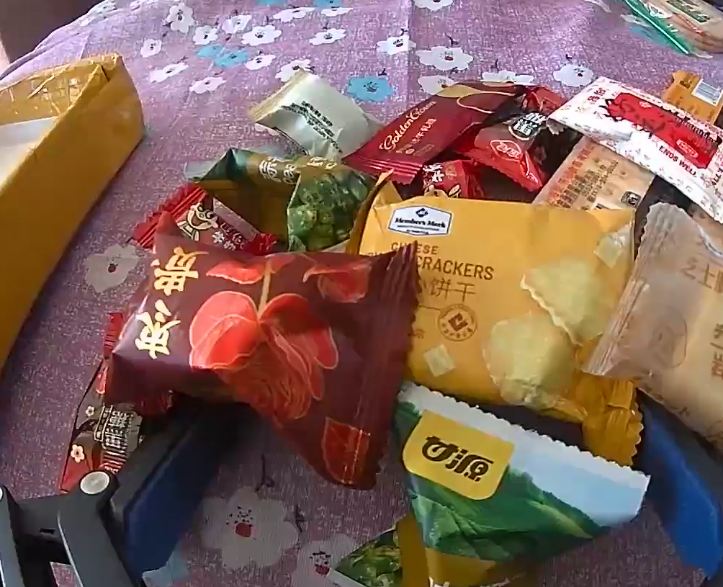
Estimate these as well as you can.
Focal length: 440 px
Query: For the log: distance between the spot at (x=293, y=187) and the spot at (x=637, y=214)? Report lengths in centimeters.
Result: 10.3
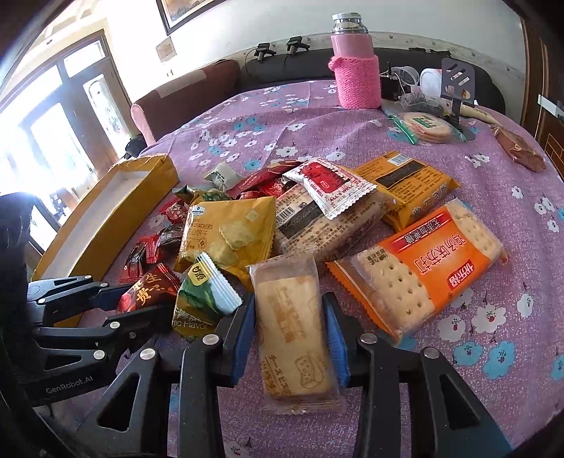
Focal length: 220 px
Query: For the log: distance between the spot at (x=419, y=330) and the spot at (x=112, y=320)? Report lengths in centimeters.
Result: 18.5
